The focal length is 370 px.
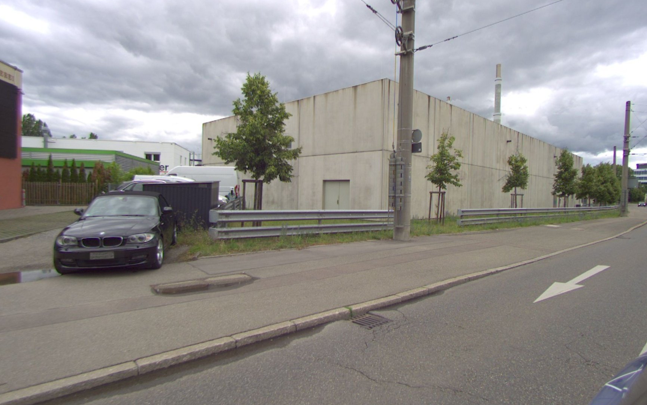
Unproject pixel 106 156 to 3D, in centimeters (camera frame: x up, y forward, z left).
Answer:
(350, 2920, 1720)

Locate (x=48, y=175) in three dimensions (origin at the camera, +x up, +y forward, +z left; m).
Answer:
(1.57, 22.02, 16.45)

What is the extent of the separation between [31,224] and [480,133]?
89.4 ft

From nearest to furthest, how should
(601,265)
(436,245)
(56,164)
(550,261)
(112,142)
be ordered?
(601,265)
(550,261)
(436,245)
(56,164)
(112,142)

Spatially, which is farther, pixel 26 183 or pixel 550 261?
pixel 26 183

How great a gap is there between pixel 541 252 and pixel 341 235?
583cm

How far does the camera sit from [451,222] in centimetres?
1973

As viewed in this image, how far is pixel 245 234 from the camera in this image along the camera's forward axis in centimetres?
1006

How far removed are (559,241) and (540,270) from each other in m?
6.37

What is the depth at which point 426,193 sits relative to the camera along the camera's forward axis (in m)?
22.8

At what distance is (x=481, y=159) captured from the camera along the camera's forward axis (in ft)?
93.0

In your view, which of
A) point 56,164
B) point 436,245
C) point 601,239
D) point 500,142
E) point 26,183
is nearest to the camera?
point 436,245

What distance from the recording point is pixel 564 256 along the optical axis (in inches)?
405

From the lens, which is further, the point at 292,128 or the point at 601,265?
the point at 292,128

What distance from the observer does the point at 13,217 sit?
45.8 feet

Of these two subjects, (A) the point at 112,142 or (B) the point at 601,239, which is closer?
(B) the point at 601,239

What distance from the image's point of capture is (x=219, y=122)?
3165 centimetres

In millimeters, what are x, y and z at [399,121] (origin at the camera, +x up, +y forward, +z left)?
(2517, 12032, -2442)

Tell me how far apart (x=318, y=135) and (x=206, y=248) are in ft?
51.3

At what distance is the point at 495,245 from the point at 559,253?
171 cm

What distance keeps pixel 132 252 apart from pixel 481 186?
2716 cm

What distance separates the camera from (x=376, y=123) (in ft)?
65.8

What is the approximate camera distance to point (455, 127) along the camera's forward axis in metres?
25.2
